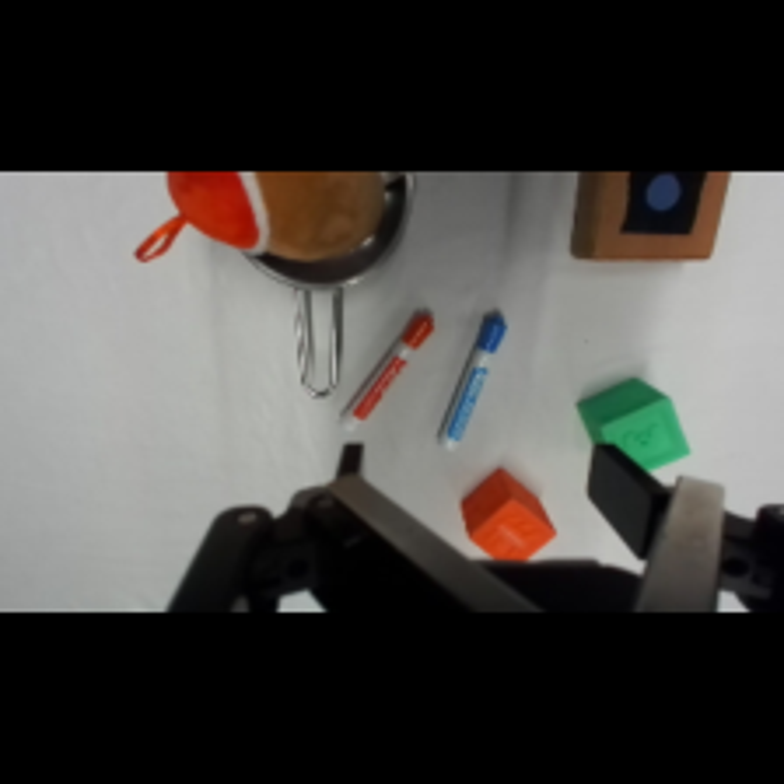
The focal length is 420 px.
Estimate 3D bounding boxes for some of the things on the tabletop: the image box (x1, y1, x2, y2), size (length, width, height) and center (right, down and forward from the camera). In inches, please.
brown wooden box: [574, 172, 732, 262], [3.6, 2.3, 1.5], [7.1, -5.0, 12.2] in
green block: [578, 378, 690, 469], [2.6, 2.5, 1.8], [7.8, 1.1, 14.1] in
orange block: [462, 469, 556, 560], [2.6, 2.4, 1.9], [4.1, 4.4, 15.3] in

